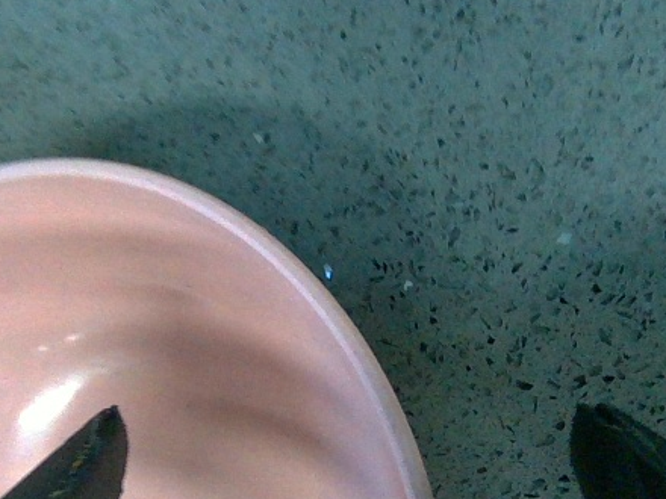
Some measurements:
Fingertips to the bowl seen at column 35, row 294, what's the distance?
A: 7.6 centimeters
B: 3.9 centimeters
A
